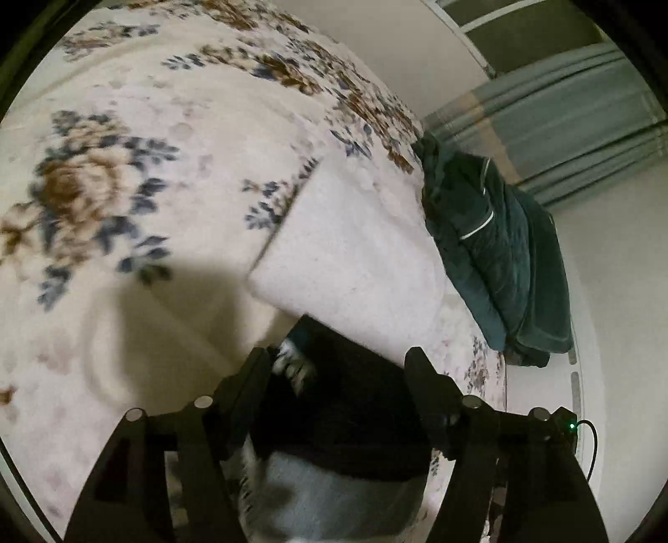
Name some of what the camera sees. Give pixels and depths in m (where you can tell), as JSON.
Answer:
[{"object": "floral blanket", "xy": [125, 125]}, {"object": "folded white cloth", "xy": [350, 250], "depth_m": 0.265}, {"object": "small black garment", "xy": [346, 417]}]

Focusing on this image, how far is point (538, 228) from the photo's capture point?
723 millimetres

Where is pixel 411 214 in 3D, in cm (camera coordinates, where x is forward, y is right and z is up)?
(52.0, 16.6, 14.7)

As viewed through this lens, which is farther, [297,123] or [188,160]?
[297,123]

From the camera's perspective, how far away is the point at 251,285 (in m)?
0.220

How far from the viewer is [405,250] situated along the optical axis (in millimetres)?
323

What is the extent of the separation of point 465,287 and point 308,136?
492 millimetres

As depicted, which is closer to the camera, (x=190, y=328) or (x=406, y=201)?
(x=190, y=328)

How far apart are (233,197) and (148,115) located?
14.9cm

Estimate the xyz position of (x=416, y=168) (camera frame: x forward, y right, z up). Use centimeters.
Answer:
(62.9, 22.3, 31.4)

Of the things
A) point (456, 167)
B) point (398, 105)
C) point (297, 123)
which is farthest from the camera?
point (398, 105)

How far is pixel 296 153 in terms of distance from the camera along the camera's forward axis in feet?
1.076

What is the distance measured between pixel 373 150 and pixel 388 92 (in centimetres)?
54.2

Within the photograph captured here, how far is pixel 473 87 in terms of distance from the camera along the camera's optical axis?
32.68 inches

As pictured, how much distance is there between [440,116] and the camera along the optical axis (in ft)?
3.149

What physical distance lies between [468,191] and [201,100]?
584 mm

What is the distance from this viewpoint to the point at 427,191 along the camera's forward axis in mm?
587

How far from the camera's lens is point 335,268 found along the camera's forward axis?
0.251m
